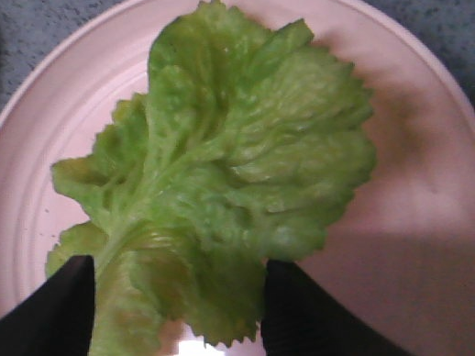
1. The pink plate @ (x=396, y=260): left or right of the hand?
Right
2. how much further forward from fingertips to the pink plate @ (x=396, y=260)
27 millimeters
